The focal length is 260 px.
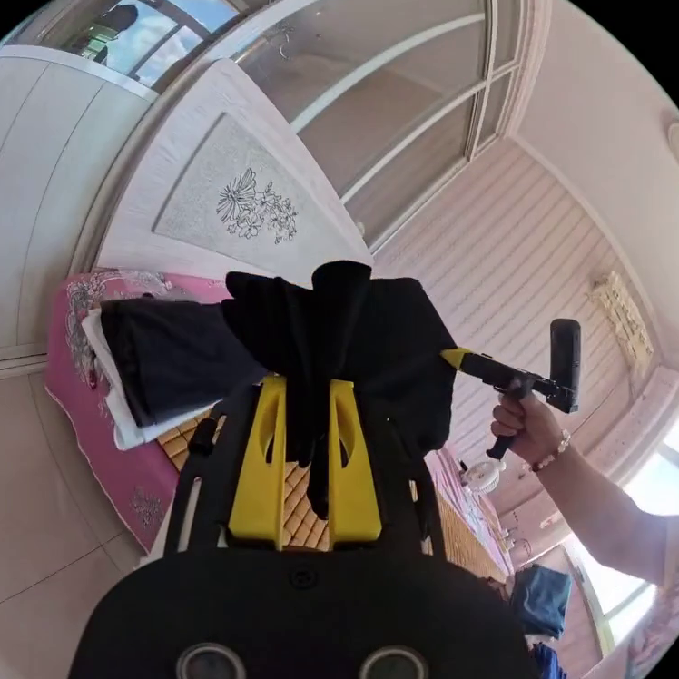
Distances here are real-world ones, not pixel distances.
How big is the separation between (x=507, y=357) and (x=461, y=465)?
89.8 cm

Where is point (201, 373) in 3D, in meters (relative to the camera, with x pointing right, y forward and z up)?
(-0.207, 0.345, -0.047)

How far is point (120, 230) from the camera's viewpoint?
14.00 inches

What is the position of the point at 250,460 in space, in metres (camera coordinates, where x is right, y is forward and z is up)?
(-0.027, 0.071, -0.037)

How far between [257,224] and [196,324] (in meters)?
0.45

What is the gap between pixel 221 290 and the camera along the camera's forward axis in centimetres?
73.8

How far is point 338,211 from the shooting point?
3.409 ft

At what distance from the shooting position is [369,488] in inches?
2.62

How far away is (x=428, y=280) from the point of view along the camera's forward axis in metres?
1.89

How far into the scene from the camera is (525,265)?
1.69 m

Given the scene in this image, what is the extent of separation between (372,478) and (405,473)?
1.1 cm

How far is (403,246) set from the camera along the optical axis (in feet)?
6.26

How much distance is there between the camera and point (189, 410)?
1.009ft

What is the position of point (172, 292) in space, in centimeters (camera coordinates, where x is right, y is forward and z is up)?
(-37.6, 50.2, 11.8)

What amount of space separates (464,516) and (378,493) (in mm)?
1338

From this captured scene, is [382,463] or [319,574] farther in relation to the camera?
[382,463]

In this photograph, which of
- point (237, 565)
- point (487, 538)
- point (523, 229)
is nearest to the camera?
point (237, 565)

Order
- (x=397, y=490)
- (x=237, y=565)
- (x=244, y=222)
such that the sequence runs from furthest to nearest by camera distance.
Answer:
(x=244, y=222)
(x=397, y=490)
(x=237, y=565)

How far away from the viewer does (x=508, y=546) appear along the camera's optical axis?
3.402ft

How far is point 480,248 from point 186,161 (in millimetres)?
1969

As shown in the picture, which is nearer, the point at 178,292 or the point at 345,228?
the point at 178,292

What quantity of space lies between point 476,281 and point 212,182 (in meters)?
1.86

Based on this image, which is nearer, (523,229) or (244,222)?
(244,222)
